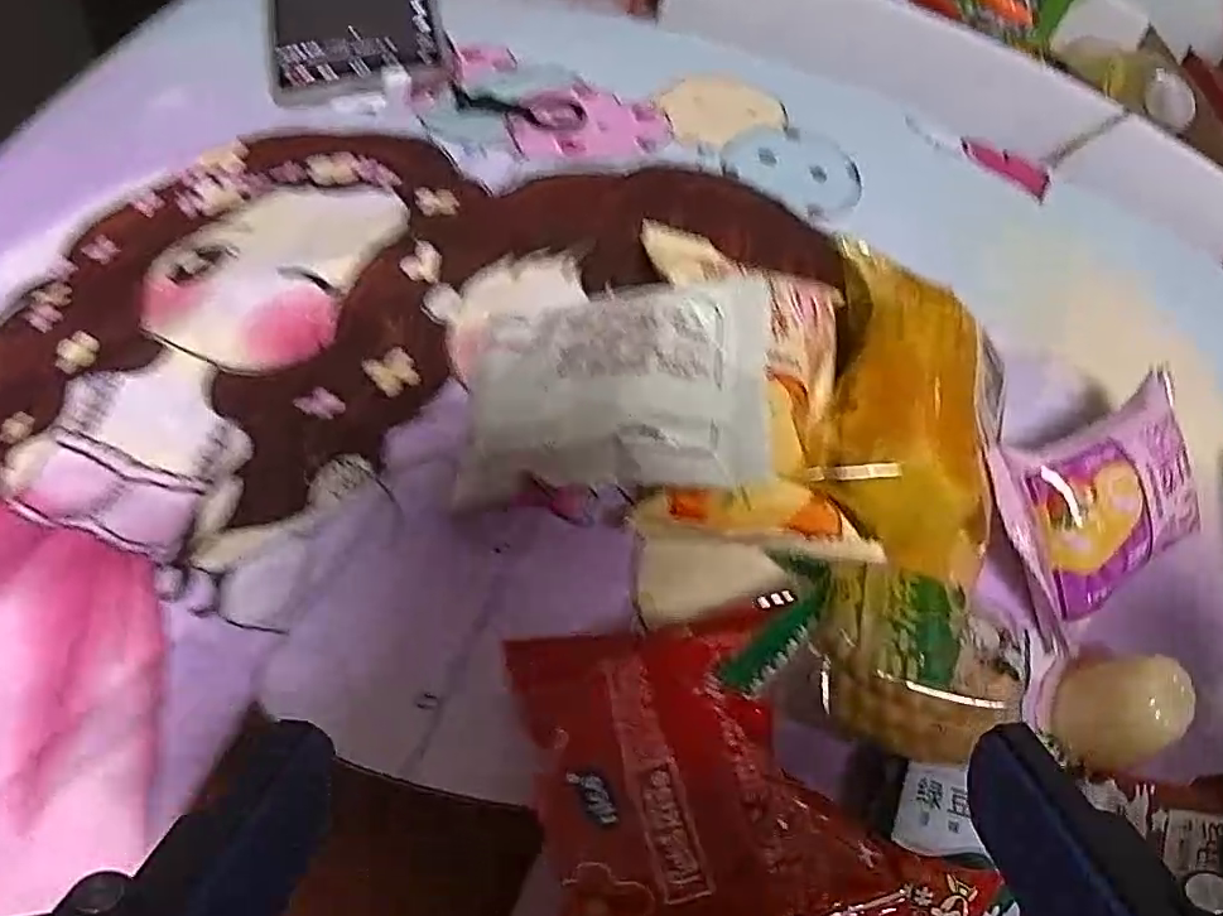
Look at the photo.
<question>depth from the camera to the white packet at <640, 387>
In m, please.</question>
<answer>Approximately 0.175 metres.</answer>
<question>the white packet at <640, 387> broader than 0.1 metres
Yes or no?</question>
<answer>No.</answer>
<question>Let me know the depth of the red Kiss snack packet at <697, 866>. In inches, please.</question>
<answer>Approximately 5.3 inches.</answer>
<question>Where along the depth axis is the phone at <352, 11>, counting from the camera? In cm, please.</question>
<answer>Approximately 26.9 centimetres.</answer>
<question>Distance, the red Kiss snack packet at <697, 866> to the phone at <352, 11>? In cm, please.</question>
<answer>Approximately 34.4 centimetres.</answer>
